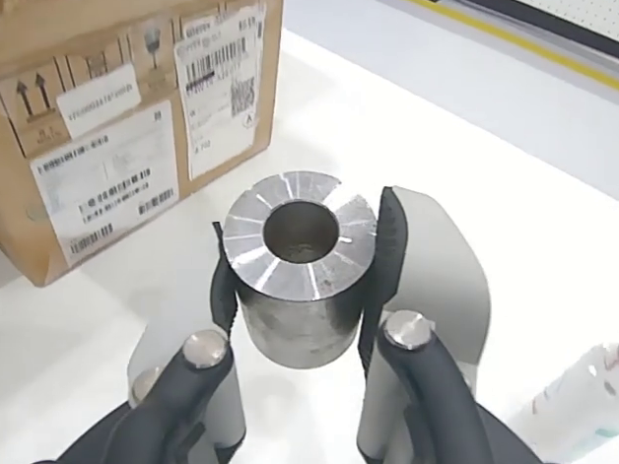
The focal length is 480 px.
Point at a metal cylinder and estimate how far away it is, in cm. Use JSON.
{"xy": [301, 232], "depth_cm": 12.2}
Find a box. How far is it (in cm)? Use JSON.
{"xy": [73, 41], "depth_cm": 22.8}
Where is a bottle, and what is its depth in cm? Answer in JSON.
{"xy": [616, 384], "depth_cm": 21.0}
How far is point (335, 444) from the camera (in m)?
0.274
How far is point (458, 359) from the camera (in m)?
0.086
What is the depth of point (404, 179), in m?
0.431
